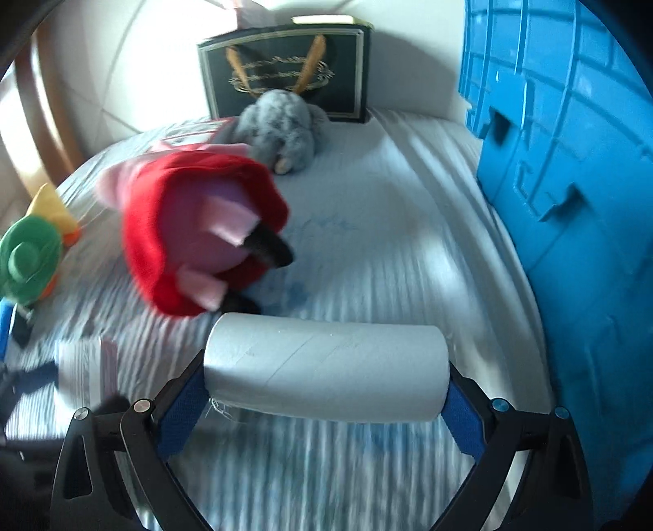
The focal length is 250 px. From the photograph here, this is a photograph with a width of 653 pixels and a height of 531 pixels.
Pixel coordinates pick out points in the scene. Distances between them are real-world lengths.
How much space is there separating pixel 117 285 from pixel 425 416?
8.74 inches

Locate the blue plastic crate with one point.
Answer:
(571,163)

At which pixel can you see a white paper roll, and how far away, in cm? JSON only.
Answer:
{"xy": [323, 368], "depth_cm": 8.8}

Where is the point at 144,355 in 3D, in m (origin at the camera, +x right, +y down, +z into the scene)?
(-0.110, 0.048, 0.122)

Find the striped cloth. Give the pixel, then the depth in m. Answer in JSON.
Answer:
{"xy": [367, 253], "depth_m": 0.162}

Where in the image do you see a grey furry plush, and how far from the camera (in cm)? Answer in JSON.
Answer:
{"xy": [282, 131], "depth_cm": 23.5}

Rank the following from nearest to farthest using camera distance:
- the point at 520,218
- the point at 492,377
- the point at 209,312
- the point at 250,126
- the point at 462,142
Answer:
the point at 492,377, the point at 209,312, the point at 520,218, the point at 250,126, the point at 462,142

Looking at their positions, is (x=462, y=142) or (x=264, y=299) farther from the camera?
(x=462, y=142)

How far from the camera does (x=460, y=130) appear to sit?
327mm

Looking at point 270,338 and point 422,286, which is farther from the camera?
point 422,286

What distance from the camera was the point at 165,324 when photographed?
13.5cm

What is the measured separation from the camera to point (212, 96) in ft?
1.065

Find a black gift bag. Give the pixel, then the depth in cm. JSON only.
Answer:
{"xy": [286, 74], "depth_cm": 29.5}

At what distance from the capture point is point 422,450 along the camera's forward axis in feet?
0.308

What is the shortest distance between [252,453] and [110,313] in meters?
0.144

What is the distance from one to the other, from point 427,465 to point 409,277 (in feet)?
0.361

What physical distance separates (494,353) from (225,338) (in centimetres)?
14.4

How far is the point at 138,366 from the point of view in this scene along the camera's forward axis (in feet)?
0.386

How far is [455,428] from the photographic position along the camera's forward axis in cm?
7.2

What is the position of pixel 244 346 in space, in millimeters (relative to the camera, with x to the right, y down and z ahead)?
(-31, 27, 93)

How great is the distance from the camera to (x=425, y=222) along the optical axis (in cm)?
17.9

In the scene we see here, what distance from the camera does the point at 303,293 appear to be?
0.483 feet
